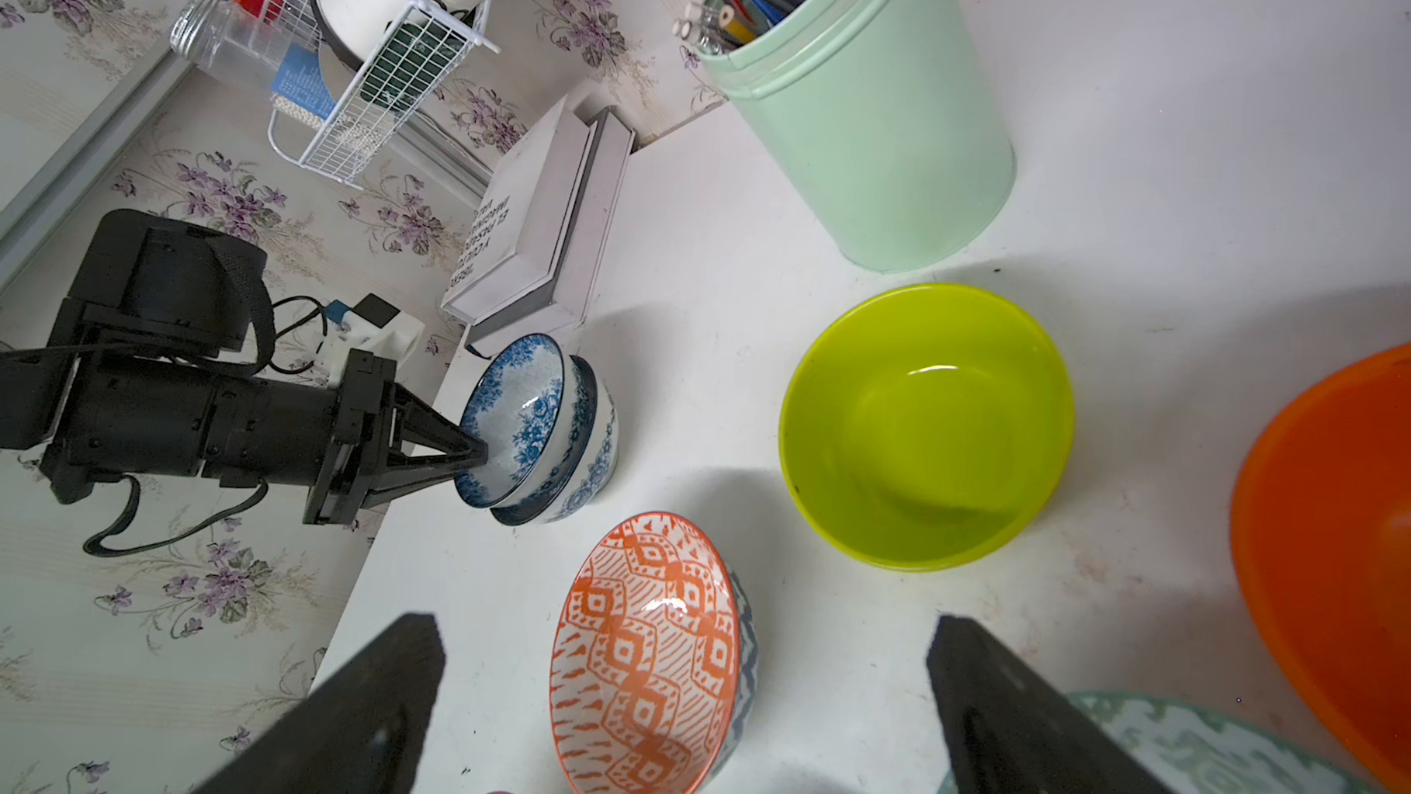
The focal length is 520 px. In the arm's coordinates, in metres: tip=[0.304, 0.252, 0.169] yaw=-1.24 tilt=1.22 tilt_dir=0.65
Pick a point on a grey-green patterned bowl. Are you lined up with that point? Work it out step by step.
Grey-green patterned bowl: at (1237, 771)
Spot straight below the gripper: (958, 708)
Error right in the picture ≈ 0.070 m
Error up in the picture ≈ -0.017 m
Picture right, in the arm's axes = (cos(yaw), sin(yaw)) = (cos(-1.24), sin(-1.24)) = (0.325, -0.946)
Picture up, in the arm's axes = (-sin(yaw), cos(yaw)) = (0.946, 0.325)
Move = error right × picture right + error up × picture up = 0.070 × (0.325, -0.946) + (-0.017) × (0.946, 0.325) = (0.007, -0.072) m
New position = tip + move = (0.304, 0.252) + (0.007, -0.072) = (0.311, 0.180) m
Distance to move = √(0.007² + (-0.072)²) = 0.072 m
Lined up (within 0.02 m)? 0.072 ≥ 0.02, so no
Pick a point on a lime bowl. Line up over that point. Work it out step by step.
Lime bowl: at (927, 418)
Spot straight below the gripper: (958, 708)
Error right in the picture ≈ 0.021 m (measured parallel to the ground, though from here the point appears left of the landing spot)
Error up in the picture ≈ 0.103 m
Picture right, in the arm's axes = (cos(yaw), sin(yaw)) = (cos(-1.24), sin(-1.24)) = (0.325, -0.946)
Picture up, in the arm's axes = (-sin(yaw), cos(yaw)) = (0.946, 0.325)
Move = error right × picture right + error up × picture up = 0.021 × (0.325, -0.946) + 0.103 × (0.946, 0.325) = (0.104, 0.014) m
New position = tip + move = (0.304, 0.252) + (0.104, 0.014) = (0.408, 0.266) m
Distance to move = √(0.104² + 0.014²) = 0.105 m
Already lined up (within 0.02 m)? 0.105 ≥ 0.02, so no
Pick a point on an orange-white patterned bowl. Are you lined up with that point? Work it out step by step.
Orange-white patterned bowl: at (652, 651)
Spot straight below the gripper: (958, 708)
Error right in the picture ≈ -0.143 m
Error up in the picture ≈ 0.028 m
Picture right, in the arm's axes = (cos(yaw), sin(yaw)) = (cos(-1.24), sin(-1.24)) = (0.325, -0.946)
Picture up, in the arm's axes = (-sin(yaw), cos(yaw)) = (0.946, 0.325)
Move = error right × picture right + error up × picture up = -0.143 × (0.325, -0.946) + 0.028 × (0.946, 0.325) = (-0.020, 0.144) m
New position = tip + move = (0.304, 0.252) + (-0.020, 0.144) = (0.284, 0.396) m
Distance to move = √((-0.020)² + 0.144²) = 0.145 m
Lined up (within 0.02 m)? 0.145 ≥ 0.02, so no
